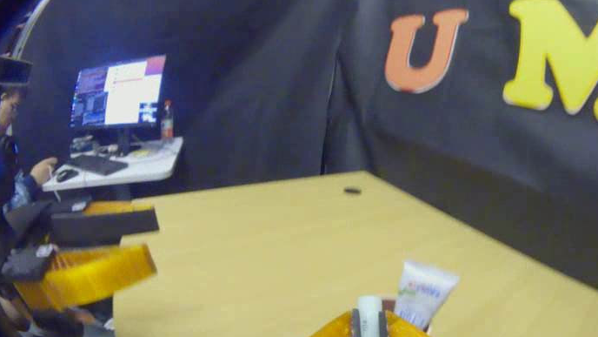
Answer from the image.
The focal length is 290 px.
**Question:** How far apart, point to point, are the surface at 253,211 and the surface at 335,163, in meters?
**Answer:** The real-world distance between the surface at 253,211 and the surface at 335,163 is approximately 0.629 meters.

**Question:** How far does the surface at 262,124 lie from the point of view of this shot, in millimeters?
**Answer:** The surface at 262,124 lies at roughly 1225 millimeters from the camera.

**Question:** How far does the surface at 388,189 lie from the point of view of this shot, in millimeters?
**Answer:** The camera sees the surface at 388,189 at a depth of 863 millimeters.

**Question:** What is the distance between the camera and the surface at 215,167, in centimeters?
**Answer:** The surface at 215,167 is at a depth of 122.8 centimeters.

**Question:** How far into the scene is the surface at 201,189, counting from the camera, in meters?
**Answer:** The surface at 201,189 sits 1.253 meters from the camera.

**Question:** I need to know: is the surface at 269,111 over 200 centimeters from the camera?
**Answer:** Nope

